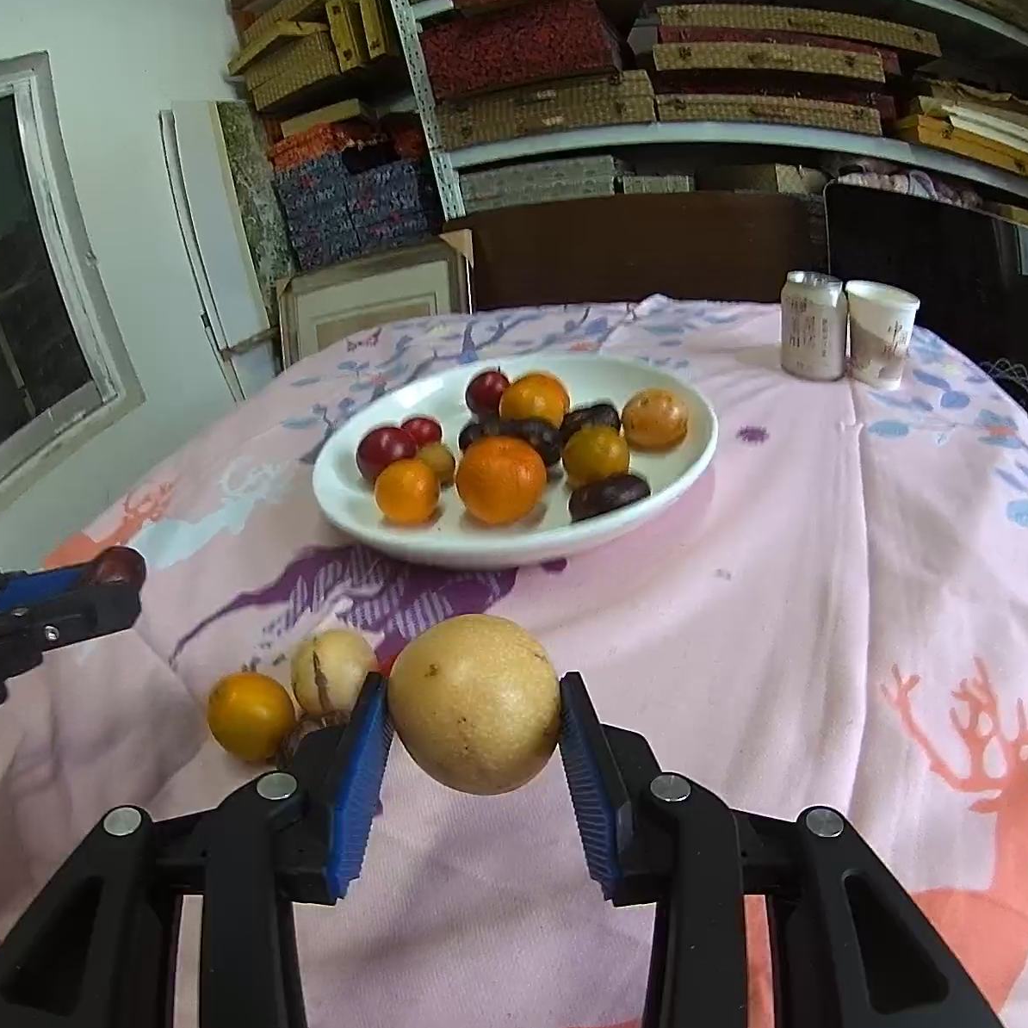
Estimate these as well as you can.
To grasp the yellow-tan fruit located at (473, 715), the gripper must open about 3.6cm.
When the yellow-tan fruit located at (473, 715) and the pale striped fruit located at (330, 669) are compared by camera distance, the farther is the pale striped fruit.
